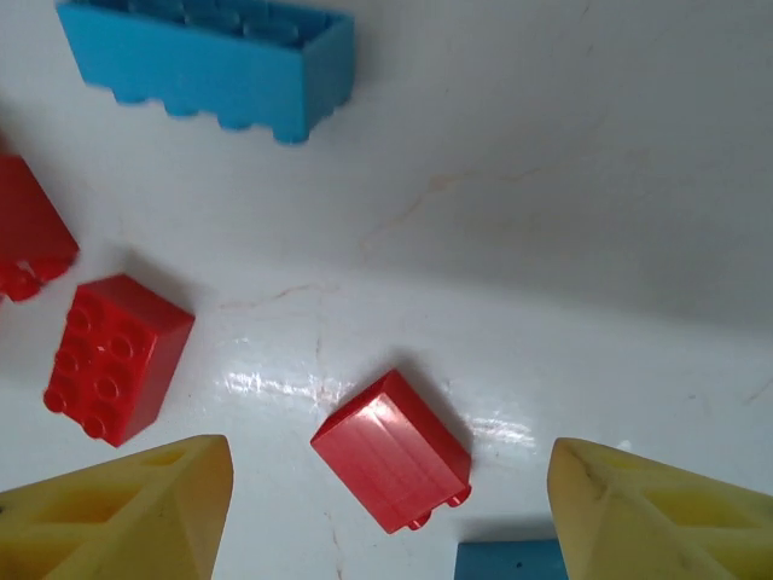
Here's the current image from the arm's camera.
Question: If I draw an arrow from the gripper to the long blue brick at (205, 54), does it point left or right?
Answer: Left

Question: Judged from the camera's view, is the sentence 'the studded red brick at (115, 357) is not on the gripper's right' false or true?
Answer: True

